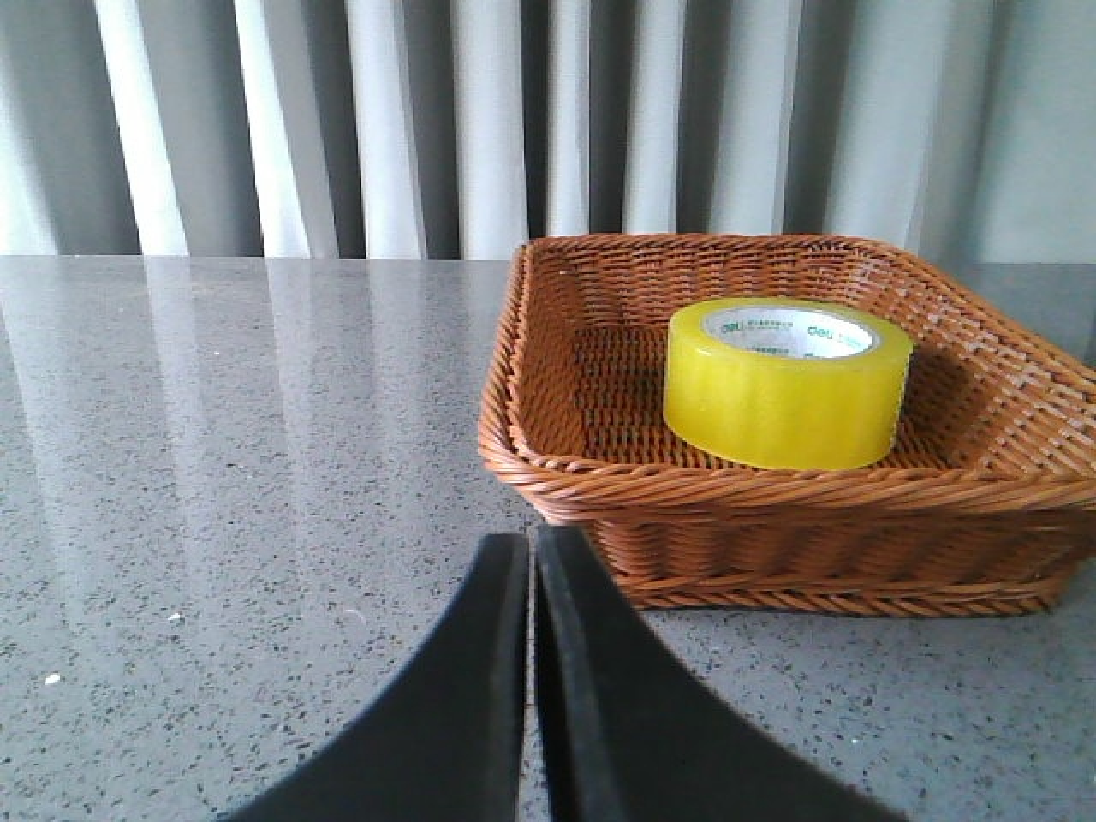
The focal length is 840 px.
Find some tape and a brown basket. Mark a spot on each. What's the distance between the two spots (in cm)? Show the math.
Tape: pixel (778, 381), depth ≈ 35.4 cm
Brown basket: pixel (971, 521), depth ≈ 25.9 cm
Difference in the image plane ≈ 5.4 cm
Depth difference = 35.4 − 25.9 = 9.5 cm
Distance = √(difference in the image plane² + depth difference²) = √(5.4² + 9.5²) = 10.9 cm
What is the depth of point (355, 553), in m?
0.34
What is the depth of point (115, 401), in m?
0.48
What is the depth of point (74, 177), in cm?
77.1
